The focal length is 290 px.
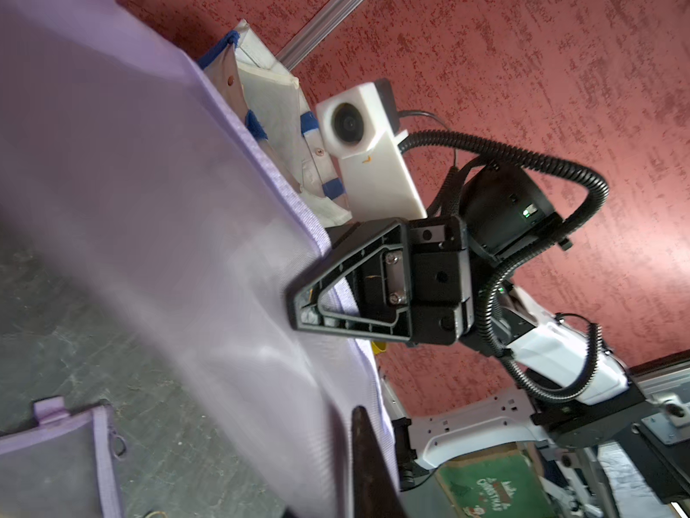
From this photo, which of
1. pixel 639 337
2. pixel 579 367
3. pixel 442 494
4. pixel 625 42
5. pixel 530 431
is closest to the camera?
pixel 579 367

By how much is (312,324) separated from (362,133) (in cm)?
10.8

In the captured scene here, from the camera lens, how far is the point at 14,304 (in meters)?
0.271

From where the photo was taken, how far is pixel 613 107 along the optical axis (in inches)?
22.56

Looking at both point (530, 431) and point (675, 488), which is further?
point (675, 488)

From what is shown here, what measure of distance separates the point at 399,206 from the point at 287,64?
0.684m

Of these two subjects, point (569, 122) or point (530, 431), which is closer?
point (530, 431)

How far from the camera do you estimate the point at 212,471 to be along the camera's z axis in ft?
1.156

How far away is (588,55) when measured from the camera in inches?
22.23

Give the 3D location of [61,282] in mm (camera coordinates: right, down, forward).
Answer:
(-301, 23, 309)

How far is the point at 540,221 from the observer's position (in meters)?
0.209

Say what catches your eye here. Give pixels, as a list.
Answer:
- mesh (159,225)

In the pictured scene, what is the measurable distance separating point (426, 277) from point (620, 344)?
792 mm

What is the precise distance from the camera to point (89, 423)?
0.277m

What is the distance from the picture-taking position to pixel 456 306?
0.162 m

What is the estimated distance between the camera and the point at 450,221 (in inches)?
6.57

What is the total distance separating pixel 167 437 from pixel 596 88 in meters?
0.899

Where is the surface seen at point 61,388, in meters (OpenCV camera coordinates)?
(-0.267, 0.114, 0.275)
